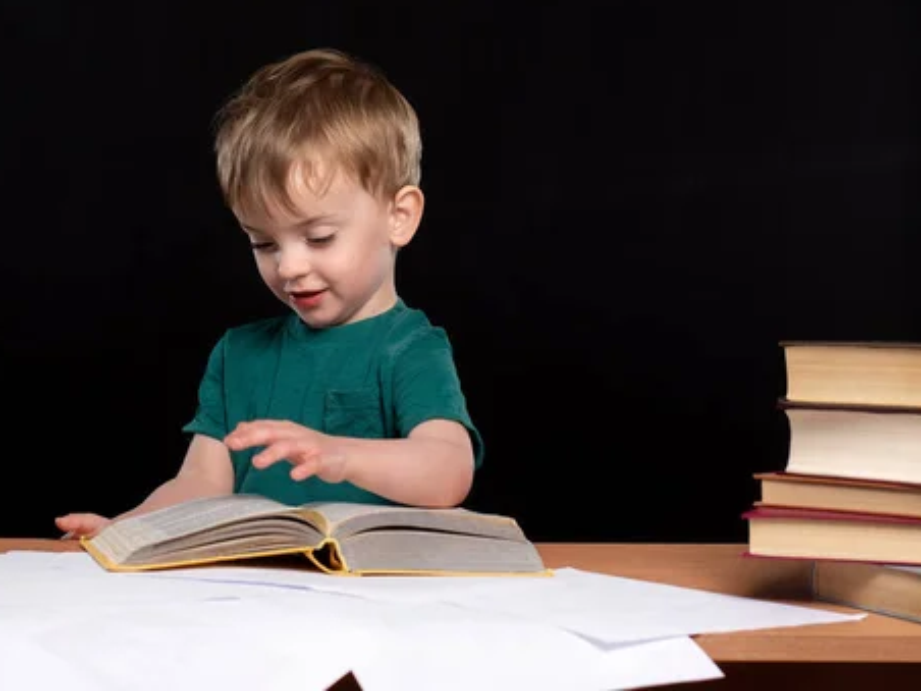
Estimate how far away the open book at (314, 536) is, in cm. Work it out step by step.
Edge pixels: (80, 542), (536, 548)
True size ≈ 28.3 cm
Size in pixels = √((536 - 80)² + (548 - 542)²) = 456 px
Focal length ≈ 2630 px
Depth = focal length · true size / size in pixels = 2630 · 28.3 / 456 = 163.2 cm
